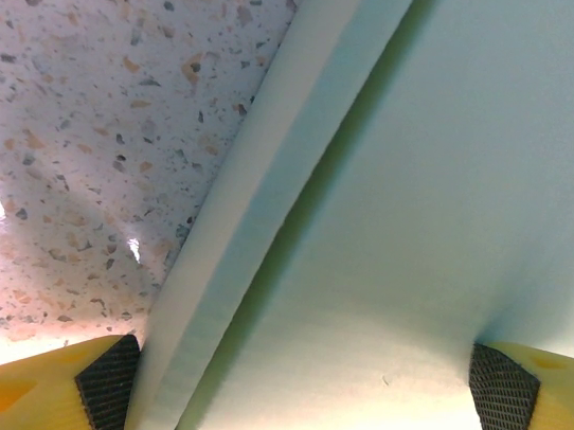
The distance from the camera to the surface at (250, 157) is 2.8 inches.
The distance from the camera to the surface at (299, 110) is 2.3 inches.
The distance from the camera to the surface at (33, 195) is 3.4 inches.
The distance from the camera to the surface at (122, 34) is 3.1 inches.
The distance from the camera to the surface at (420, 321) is 3.3 inches.
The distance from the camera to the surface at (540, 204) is 3.3 inches.
